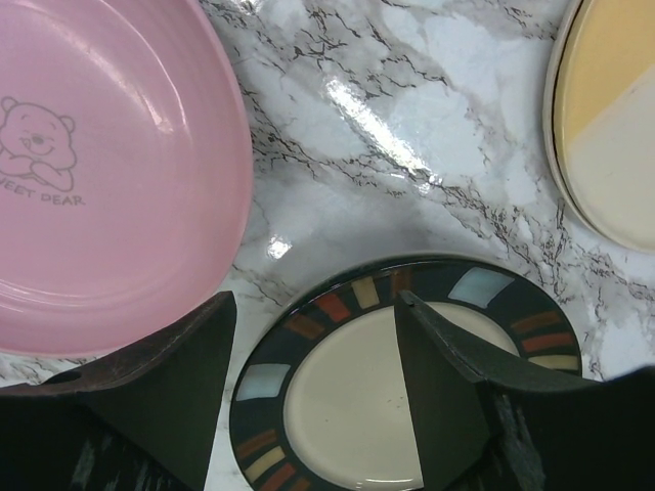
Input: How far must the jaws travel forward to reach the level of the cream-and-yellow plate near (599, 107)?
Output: About 4.3 inches.
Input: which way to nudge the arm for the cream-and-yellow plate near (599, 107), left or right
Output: Right.
